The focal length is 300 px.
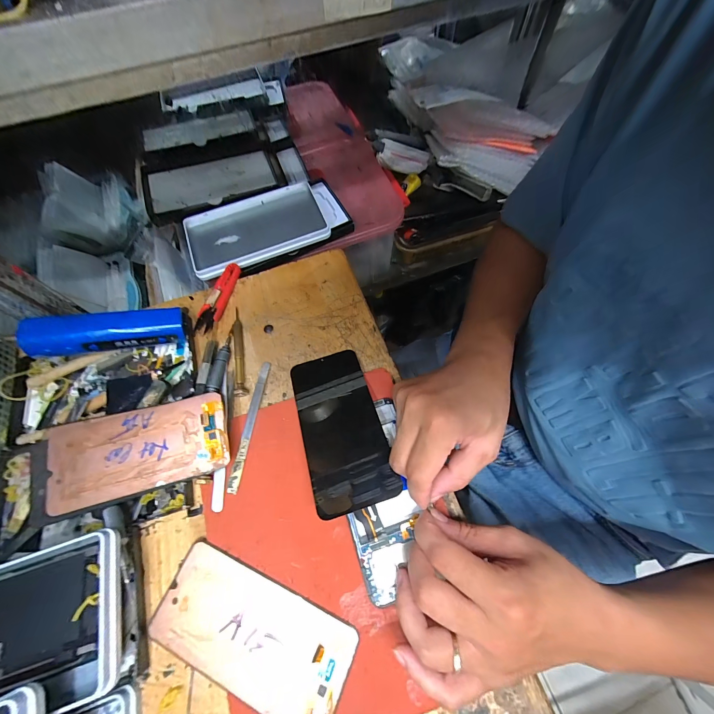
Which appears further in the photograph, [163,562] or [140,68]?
[163,562]

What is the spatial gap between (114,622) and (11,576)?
3.57 inches

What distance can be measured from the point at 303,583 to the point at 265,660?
0.053 metres

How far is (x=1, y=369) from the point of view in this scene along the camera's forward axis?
30.4 cm

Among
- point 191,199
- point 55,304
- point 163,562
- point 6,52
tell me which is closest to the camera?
point 6,52

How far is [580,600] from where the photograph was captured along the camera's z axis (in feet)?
0.645

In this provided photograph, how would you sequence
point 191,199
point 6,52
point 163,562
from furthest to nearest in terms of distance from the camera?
point 191,199 → point 163,562 → point 6,52

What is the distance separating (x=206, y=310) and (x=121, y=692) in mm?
320

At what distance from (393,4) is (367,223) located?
0.781 ft

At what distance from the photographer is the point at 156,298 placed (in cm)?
47.7

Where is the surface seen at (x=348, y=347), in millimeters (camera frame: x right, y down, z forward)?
(-10, -11, 330)

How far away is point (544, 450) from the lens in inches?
13.89

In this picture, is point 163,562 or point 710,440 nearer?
point 710,440

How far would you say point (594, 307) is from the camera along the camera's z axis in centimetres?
25.5

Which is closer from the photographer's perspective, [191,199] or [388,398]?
[388,398]

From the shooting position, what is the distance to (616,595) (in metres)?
0.209

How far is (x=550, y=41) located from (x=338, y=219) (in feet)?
1.335

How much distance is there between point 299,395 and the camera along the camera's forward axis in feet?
1.788

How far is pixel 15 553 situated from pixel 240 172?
0.482m

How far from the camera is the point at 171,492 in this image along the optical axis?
0.272 meters

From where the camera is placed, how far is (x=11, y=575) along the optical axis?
227 millimetres

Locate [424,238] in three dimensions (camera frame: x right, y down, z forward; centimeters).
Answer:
(11.5, -20.3, 51.5)

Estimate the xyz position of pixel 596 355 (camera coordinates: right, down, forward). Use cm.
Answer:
(21.6, -0.1, 27.2)
